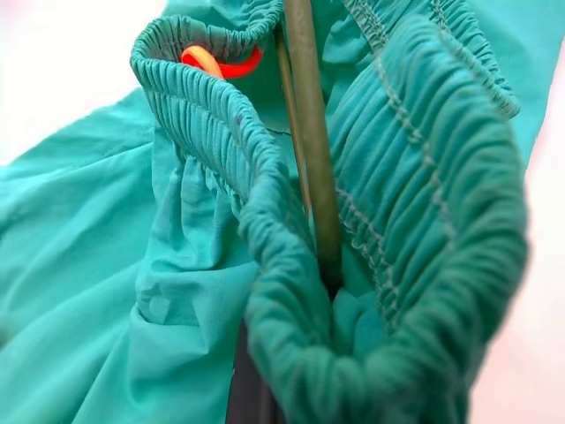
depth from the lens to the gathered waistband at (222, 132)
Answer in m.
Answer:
0.084 metres
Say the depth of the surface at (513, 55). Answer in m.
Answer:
0.187 metres
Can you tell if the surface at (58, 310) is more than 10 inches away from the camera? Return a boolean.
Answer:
false
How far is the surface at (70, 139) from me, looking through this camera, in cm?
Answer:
15.5 centimetres
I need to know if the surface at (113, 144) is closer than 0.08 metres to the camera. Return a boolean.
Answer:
false
